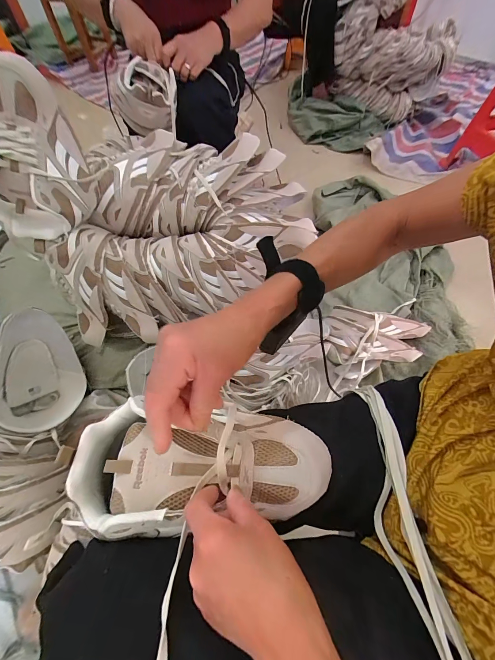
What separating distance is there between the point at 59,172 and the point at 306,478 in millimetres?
545

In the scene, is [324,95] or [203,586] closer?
[203,586]

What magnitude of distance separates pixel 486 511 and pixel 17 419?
72.2 cm

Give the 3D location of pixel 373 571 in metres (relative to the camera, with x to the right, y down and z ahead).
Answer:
(0.118, 0.226, 0.264)

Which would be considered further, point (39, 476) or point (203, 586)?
point (39, 476)

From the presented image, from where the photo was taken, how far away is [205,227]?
56.0 centimetres

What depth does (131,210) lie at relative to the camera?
0.526m

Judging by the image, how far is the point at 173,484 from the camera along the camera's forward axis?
10.18 inches

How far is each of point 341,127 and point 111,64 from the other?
1.793 metres

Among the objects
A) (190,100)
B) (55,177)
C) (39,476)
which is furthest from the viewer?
(190,100)

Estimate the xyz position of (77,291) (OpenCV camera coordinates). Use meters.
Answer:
(-0.312, -0.070, 0.520)

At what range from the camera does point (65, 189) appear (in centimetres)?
44.7

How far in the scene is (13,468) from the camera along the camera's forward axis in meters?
0.499

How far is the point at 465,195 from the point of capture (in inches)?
8.93

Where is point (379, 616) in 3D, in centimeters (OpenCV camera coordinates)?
(11.0, 23.7, 23.5)

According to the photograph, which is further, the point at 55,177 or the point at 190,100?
the point at 190,100

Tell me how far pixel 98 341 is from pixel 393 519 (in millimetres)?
554

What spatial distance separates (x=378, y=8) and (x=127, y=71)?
1176mm

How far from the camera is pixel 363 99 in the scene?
1.395 m

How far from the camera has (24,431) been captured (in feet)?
1.769

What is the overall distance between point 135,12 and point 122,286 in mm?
623

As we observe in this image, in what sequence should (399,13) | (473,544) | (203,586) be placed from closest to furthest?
1. (203,586)
2. (473,544)
3. (399,13)

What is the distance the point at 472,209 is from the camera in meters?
0.227
